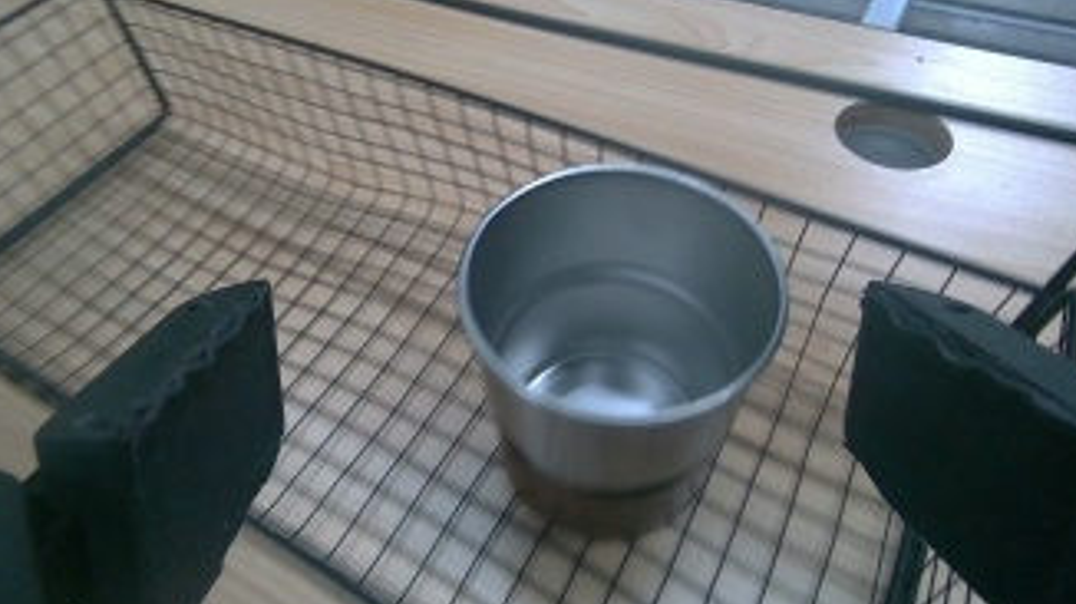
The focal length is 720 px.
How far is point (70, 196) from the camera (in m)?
0.336
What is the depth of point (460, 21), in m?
0.414
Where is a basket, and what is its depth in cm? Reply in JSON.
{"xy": [103, 179], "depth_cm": 34.3}
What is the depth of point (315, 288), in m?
0.290
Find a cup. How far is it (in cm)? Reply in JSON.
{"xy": [625, 331], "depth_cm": 24.4}
